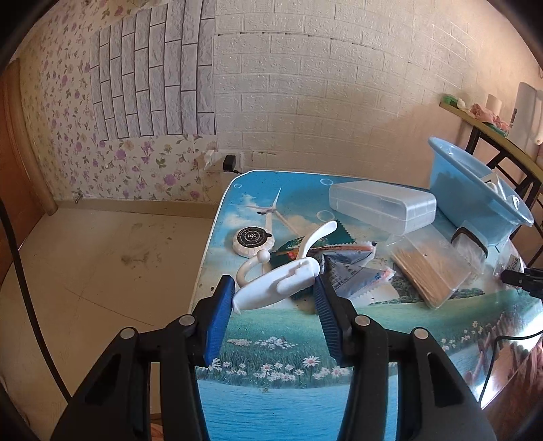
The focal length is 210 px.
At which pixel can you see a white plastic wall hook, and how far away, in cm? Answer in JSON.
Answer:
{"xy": [268, 283], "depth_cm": 11.2}

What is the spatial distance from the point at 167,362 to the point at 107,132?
111.8cm

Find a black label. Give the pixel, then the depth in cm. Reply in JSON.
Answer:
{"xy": [253, 240], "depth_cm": 18.8}

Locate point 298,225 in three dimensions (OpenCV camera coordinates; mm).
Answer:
(28, -2, 219)

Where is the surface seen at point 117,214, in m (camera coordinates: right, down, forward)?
(-0.947, -0.077, 1.014)

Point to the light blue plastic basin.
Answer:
(475, 190)

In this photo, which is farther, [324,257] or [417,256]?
[417,256]

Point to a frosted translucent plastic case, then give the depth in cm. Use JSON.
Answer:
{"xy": [382, 204], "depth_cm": 16.2}

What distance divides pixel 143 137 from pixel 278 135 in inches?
23.49

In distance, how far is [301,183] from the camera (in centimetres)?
28.6

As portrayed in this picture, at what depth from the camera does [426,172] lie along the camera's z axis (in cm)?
75.0

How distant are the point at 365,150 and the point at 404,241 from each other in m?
0.653

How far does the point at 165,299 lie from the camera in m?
0.710

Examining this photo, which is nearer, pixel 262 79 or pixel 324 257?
pixel 324 257

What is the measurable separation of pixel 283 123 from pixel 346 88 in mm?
268

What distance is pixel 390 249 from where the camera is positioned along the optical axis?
0.192 m

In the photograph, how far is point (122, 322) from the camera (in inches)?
23.82

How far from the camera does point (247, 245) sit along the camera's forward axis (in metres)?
0.184

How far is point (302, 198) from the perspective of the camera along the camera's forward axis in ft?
0.839

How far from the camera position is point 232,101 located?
641 mm

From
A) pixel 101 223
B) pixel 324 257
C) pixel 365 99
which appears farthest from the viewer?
pixel 101 223
